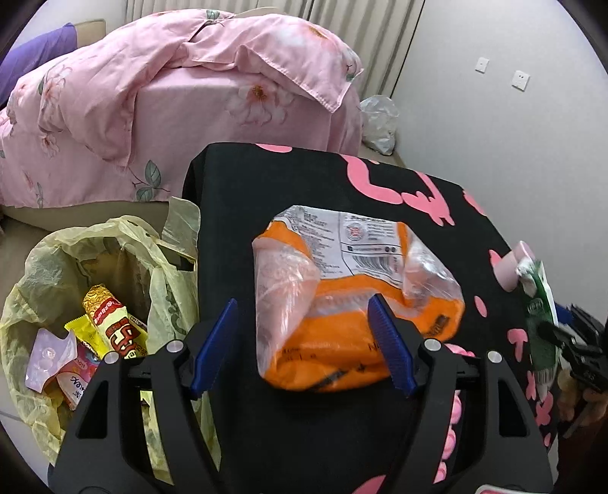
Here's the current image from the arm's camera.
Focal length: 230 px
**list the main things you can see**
bed, black and pink cloth, orange and clear plastic packaging, lined bin with wrappers, wall switches, gripper jaws, second gripper holding a green item

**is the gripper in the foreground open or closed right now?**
open

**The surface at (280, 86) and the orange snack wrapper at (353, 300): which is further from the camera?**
surface at (280, 86)

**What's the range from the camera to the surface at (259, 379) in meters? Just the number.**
0.117

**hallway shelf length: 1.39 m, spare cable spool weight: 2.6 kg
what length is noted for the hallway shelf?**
1.39 m

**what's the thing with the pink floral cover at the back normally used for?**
sleeping on

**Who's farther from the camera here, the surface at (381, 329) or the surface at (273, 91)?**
surface at (273, 91)

